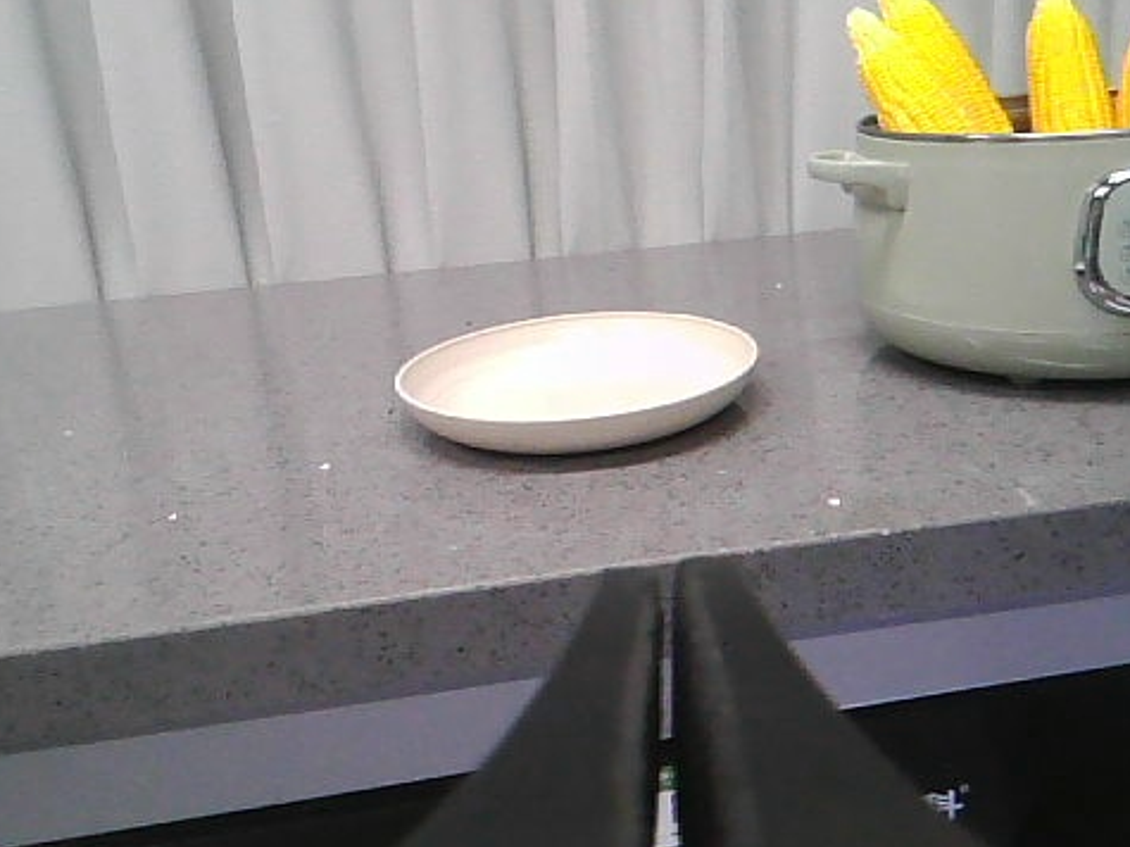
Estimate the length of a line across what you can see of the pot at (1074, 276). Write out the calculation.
Real size ~ 12.1 cm
Endpoints: (1062, 134), (1083, 376)
Size in the image = sqrt((1083 - 1062)**2 + (376 - 134)**2) = 243 px
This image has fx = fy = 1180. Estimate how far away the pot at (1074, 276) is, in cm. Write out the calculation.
Depth = focal length * real size / size in the image = 1180 * 12.1 / 243 = 58.8 cm
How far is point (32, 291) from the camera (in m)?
1.019
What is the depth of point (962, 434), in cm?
56.8
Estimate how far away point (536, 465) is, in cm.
56.9
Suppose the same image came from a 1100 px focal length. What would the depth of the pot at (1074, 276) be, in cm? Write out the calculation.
Depth = focal length * real size / size in the image = 1100 * 12.1 / 243 = 54.8 cm
